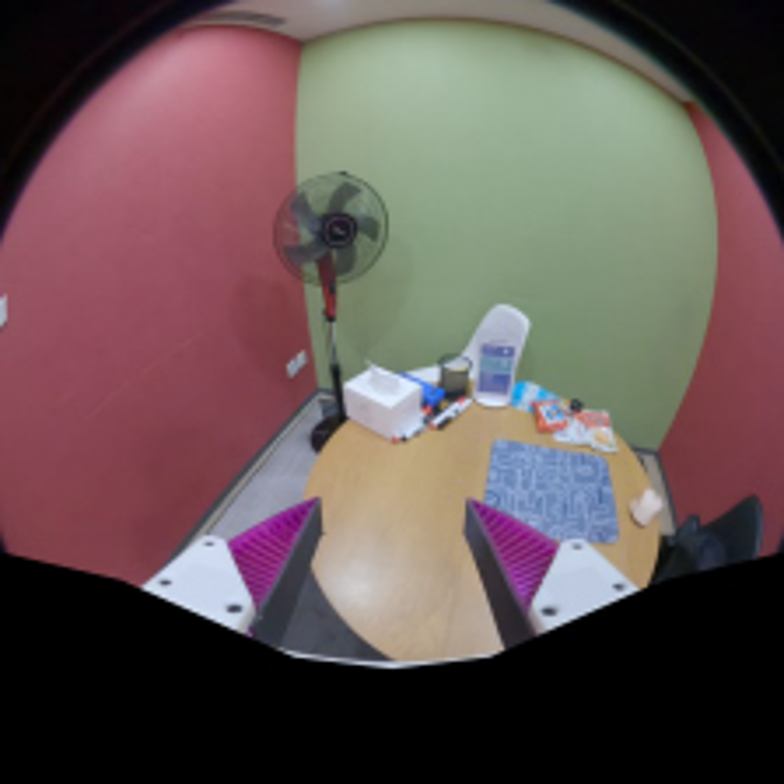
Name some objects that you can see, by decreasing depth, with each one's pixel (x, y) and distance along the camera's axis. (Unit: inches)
black pedestal fan: [330, 229]; 37.5 in
blue plastic packet: [526, 393]; 33.0 in
dark cylindrical cup: [456, 369]; 32.6 in
blue plastic packet: [432, 393]; 30.6 in
white bottle: [495, 383]; 30.2 in
red snack packet: [593, 418]; 28.2 in
red snack packet: [551, 414]; 28.0 in
white tissue box: [390, 414]; 25.9 in
blue patterned placemat: [565, 495]; 20.9 in

